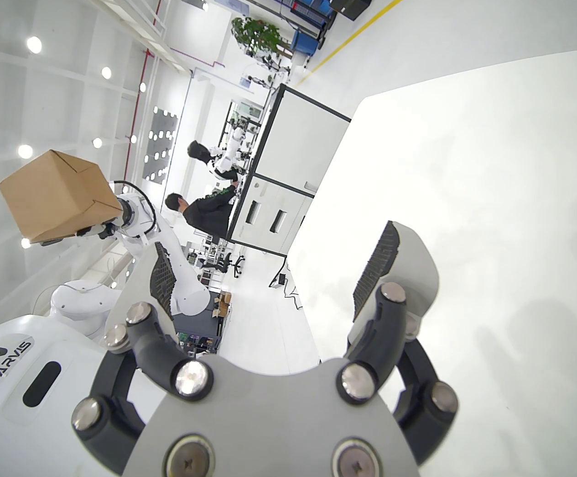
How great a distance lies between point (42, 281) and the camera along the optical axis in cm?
354.0

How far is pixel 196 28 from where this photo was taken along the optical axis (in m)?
4.373

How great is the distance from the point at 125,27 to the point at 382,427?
18.935ft

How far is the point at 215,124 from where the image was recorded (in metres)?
5.312

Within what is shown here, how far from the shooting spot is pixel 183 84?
4904 millimetres

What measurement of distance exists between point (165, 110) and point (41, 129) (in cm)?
285.6

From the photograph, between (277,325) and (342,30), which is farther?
(342,30)

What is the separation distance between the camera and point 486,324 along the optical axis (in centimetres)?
23.5

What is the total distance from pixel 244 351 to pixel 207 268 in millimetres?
2791

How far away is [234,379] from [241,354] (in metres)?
3.507

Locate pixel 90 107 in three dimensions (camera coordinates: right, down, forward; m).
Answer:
(-3.472, -2.288, 3.397)

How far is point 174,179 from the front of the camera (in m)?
5.571

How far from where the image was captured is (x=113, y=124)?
13.214 feet

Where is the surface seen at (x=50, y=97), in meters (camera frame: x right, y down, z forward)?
(-3.420, -2.025, 2.637)

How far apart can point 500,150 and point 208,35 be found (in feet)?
21.324

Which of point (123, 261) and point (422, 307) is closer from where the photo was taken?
point (422, 307)

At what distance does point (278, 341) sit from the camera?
2.211m

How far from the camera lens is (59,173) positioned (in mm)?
212

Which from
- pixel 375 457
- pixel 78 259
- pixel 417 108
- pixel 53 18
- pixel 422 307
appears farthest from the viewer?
pixel 78 259

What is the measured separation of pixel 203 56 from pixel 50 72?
3242 millimetres

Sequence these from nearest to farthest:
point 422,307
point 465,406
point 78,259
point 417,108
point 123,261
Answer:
point 422,307, point 465,406, point 417,108, point 78,259, point 123,261

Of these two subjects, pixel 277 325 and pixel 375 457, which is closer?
pixel 375 457

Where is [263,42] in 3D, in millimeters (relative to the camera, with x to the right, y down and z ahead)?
(-537, -4168, 4300)
